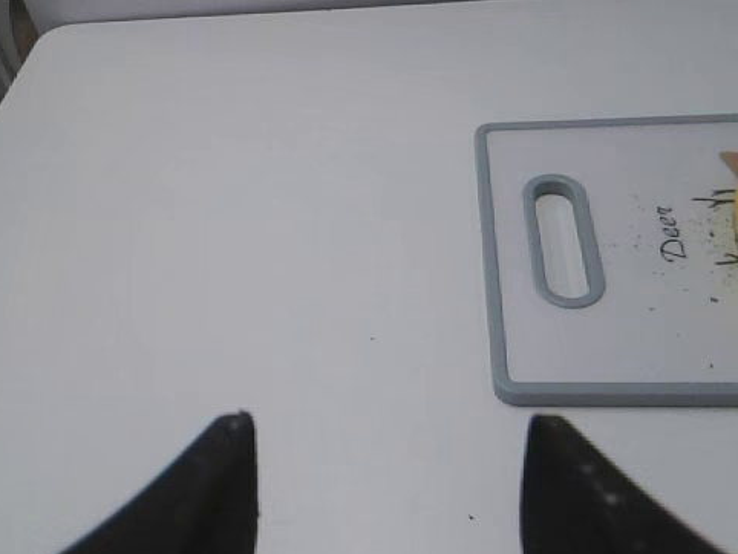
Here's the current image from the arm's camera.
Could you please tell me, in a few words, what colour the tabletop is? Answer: White.
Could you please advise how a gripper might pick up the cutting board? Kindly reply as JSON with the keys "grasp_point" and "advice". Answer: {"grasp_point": "the rim of the handle slot", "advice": "Put one finger through the slot and the other over the nearby outer edge, close firmly, and lift slowly so the board doesn't tip."}
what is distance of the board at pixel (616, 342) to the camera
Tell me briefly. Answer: 41.1 cm from the camera.
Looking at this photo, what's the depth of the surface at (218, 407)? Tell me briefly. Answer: Its depth is about 40.8 cm.
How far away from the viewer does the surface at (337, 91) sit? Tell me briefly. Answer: Looks like 59.1 cm.
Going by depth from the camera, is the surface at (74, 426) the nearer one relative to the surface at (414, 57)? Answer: Yes.
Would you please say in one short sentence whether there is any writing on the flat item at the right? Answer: Yes, there is writing on it.
